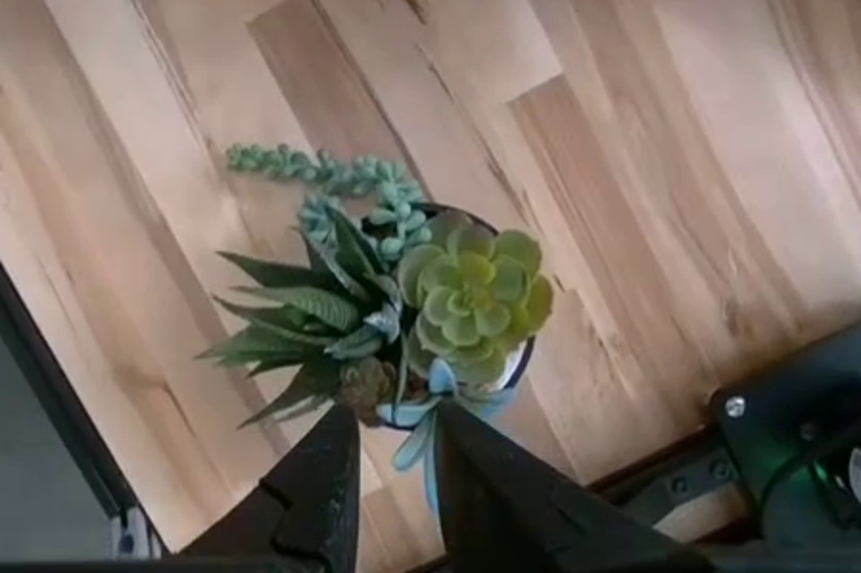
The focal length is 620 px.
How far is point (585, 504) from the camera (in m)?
0.069
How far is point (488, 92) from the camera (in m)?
0.319
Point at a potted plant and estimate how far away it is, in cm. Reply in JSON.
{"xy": [403, 320], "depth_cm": 24.8}
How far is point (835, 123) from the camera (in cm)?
31.1
